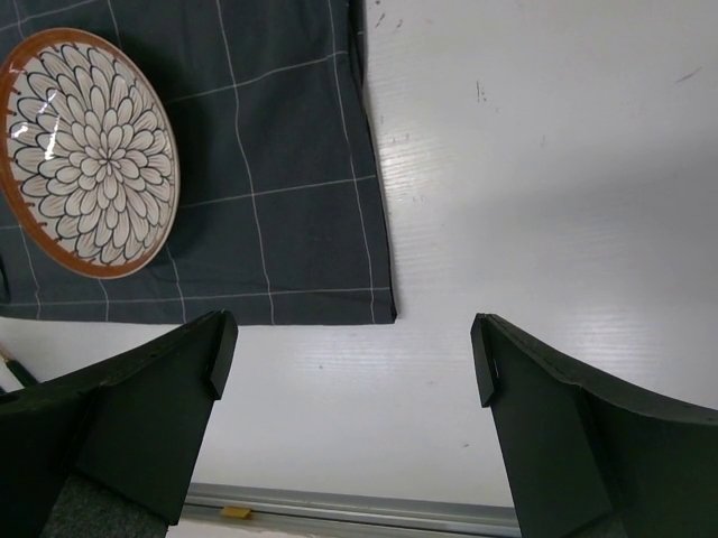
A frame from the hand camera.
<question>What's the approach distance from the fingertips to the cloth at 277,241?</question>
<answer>17.3cm.</answer>
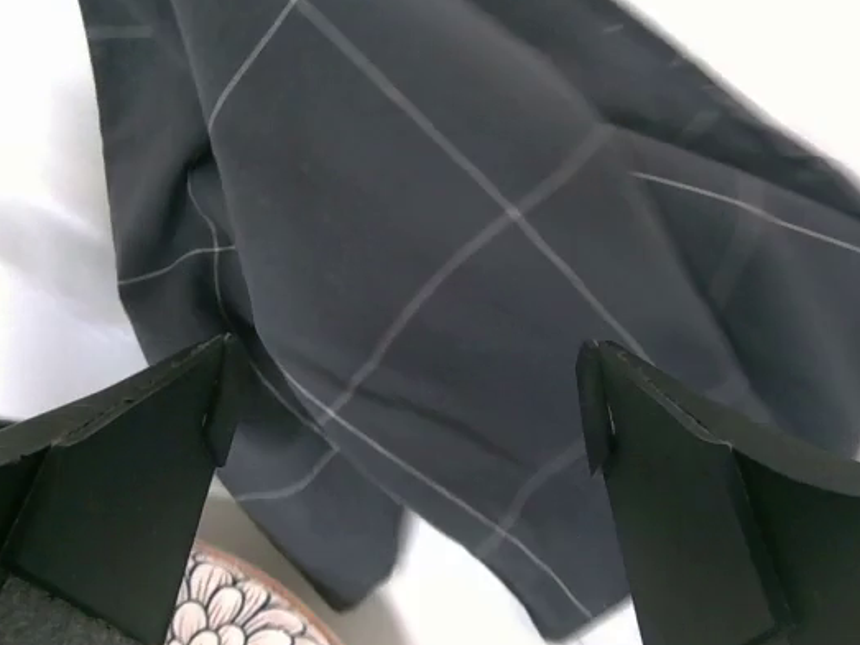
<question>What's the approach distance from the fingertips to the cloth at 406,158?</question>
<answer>6.9cm.</answer>
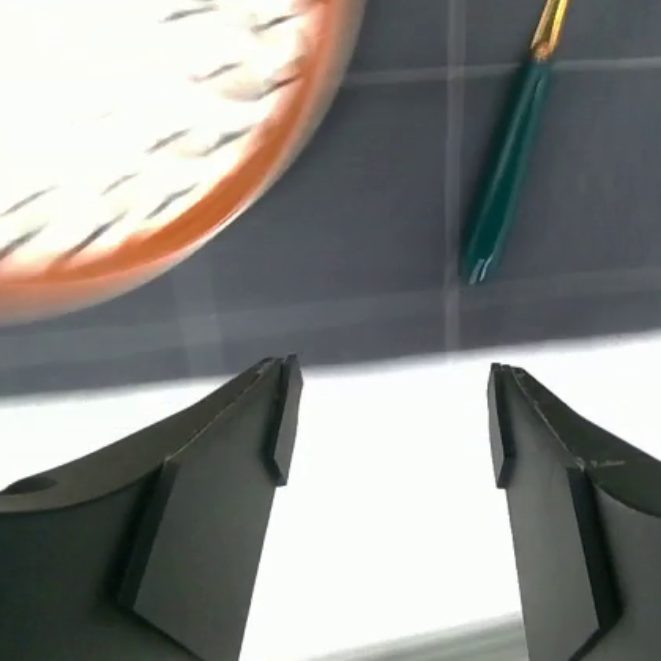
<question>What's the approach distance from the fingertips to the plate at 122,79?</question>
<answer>8.7cm.</answer>
